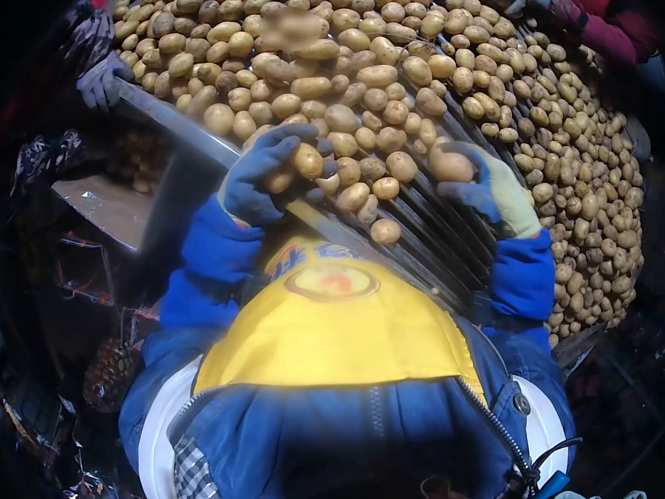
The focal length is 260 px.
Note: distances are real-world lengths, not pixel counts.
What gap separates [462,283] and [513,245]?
252mm

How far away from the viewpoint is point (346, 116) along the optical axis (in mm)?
333

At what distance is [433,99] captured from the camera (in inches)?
12.99

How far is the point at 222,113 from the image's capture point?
30.9 cm

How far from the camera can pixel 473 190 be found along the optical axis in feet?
0.947

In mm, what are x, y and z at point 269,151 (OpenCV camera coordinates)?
(-68, -105, 253)

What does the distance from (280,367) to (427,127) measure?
0.392 metres

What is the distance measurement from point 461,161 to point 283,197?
0.238 meters

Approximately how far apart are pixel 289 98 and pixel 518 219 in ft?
1.125

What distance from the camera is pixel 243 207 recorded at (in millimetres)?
276

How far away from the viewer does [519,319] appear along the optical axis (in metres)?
0.285

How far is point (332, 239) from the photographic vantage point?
1.447 ft

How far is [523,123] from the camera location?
36.5 centimetres

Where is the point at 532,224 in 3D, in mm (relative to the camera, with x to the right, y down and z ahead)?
(251, -40, 253)

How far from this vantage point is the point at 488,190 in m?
0.278

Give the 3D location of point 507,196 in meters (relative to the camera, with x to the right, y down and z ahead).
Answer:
(0.216, -0.073, 0.263)

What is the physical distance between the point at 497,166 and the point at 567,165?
1.092 ft
